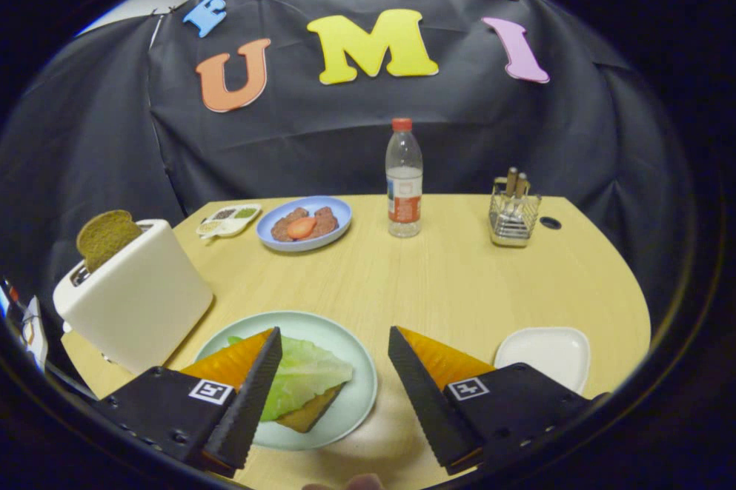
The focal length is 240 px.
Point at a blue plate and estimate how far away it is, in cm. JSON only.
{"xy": [314, 202], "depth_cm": 59.9}
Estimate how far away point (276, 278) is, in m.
0.388
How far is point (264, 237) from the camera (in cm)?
48.6
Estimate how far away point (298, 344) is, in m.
0.229
